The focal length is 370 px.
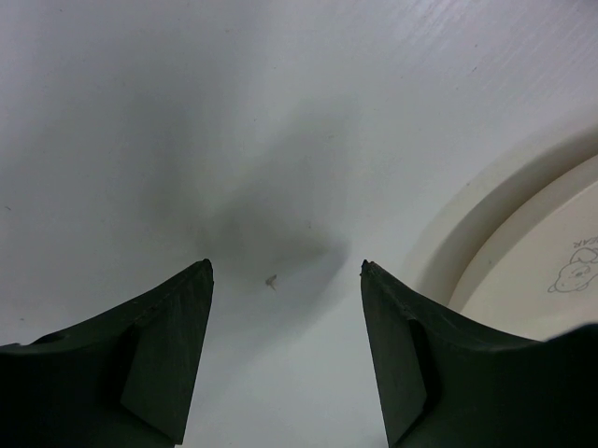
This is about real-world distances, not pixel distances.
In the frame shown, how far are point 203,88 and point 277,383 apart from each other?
18.0cm

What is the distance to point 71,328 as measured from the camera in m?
0.084

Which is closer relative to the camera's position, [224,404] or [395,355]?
[395,355]

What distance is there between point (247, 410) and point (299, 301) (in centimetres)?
10.5

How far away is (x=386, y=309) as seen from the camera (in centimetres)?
10.5

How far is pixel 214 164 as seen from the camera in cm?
12.9

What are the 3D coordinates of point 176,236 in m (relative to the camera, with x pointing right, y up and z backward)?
(-0.050, -0.005, -0.144)

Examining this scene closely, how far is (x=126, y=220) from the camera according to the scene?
0.135 metres

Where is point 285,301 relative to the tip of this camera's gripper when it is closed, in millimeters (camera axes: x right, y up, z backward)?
(-2, -20, -31)

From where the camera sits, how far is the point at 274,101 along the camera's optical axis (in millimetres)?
120

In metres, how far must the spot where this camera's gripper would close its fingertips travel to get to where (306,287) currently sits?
0.032

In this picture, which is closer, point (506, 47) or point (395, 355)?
point (395, 355)

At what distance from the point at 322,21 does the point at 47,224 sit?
116 millimetres

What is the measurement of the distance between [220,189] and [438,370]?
0.318ft

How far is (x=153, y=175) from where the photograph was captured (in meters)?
0.126

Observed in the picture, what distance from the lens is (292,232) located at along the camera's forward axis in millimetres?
155

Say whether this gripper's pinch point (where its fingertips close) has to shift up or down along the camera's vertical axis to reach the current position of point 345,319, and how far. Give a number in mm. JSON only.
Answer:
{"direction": "down", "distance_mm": 33}

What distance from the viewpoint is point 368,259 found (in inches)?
6.86

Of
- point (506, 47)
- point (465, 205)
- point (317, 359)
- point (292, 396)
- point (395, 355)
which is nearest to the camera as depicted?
point (395, 355)

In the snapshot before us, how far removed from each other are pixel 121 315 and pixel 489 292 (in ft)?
0.633

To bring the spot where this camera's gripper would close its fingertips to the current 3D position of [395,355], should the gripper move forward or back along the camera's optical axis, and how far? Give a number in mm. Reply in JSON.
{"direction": "back", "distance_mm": 54}

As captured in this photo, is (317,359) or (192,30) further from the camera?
(317,359)

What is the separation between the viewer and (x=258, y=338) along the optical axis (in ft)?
0.634

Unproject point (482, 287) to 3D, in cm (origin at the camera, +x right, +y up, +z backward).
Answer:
(10.1, -3.6, -20.4)

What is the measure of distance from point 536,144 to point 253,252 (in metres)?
0.128

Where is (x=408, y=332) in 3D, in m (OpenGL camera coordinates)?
(0.024, -0.024, -0.082)

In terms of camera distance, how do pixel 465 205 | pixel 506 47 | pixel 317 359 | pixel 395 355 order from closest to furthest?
pixel 395 355
pixel 506 47
pixel 465 205
pixel 317 359
